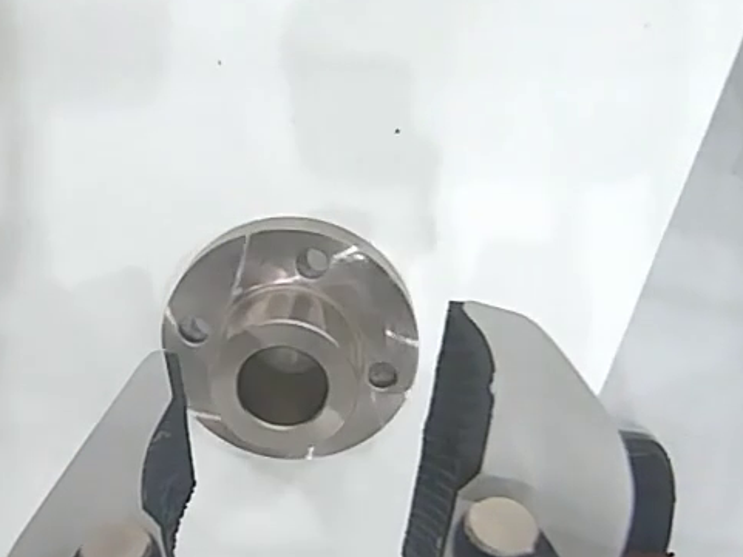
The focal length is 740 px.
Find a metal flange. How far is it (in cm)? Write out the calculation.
Pixel: (292, 341)
Edge pixels: (245, 223), (341, 453)
Apparent size = √((341 - 245)² + (453 - 223)²) = 249 px
Physical size ≈ 5.3 cm
Distance from the camera = focal length · physical size / apparent size = 740 · 5.3 / 249 = 15.8 cm
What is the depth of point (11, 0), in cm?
13.6
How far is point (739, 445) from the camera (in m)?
0.873
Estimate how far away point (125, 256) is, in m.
0.159
